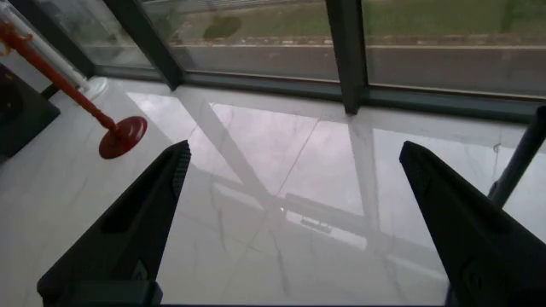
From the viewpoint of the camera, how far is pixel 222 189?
105.1 cm

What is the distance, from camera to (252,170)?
105.9 cm

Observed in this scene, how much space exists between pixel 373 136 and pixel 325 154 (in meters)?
0.179

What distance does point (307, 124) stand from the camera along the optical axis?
44.06 inches

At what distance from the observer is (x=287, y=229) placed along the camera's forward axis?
0.863 meters

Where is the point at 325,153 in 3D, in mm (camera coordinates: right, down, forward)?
(197, -11, 1000)

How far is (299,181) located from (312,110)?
1.139ft

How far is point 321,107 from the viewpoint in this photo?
1.143 meters

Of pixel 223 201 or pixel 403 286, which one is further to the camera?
pixel 223 201

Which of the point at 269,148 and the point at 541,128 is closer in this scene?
the point at 541,128

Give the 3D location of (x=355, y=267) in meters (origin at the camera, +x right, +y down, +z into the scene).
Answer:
(0.225, 0.295, 0.736)

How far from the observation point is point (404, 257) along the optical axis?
2.354ft

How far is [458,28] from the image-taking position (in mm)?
821

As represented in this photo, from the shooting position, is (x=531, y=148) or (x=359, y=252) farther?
(x=359, y=252)

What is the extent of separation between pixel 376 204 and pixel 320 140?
325mm

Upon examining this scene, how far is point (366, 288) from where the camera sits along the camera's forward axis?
0.697 metres

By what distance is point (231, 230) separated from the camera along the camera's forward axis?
93.0 centimetres

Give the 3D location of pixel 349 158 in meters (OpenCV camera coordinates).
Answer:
(0.269, 0.007, 0.950)

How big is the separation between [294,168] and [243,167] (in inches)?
8.23

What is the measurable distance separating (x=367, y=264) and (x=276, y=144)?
1.792 feet

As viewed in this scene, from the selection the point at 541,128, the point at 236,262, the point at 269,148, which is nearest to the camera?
the point at 541,128

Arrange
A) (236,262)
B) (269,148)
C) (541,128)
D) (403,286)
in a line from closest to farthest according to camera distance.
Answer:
(541,128) → (403,286) → (236,262) → (269,148)

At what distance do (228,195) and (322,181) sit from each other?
348 millimetres
